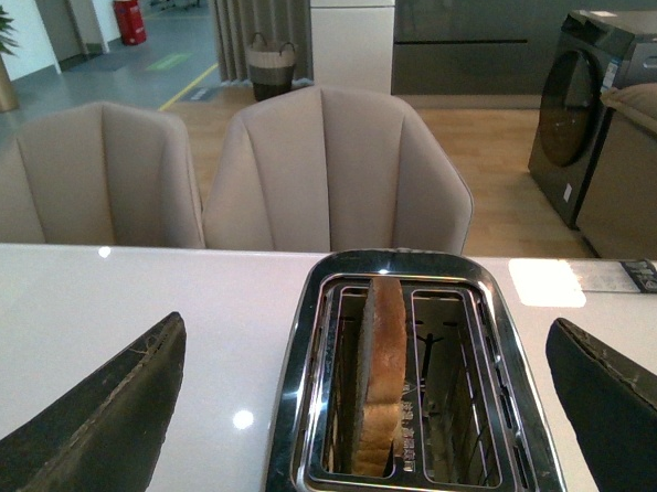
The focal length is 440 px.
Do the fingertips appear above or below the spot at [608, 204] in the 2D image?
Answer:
below
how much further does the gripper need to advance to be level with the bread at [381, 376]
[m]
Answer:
0.080 metres
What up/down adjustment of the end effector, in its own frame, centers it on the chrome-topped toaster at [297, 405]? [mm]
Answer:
141 millimetres down
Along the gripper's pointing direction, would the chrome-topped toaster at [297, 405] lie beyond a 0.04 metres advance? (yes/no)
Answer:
yes
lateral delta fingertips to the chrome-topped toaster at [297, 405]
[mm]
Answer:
26 millimetres to the left
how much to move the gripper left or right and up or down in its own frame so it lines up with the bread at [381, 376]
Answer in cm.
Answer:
1.8 centimetres to the right, 10.5 centimetres down
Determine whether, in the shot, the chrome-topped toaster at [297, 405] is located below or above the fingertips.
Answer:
below
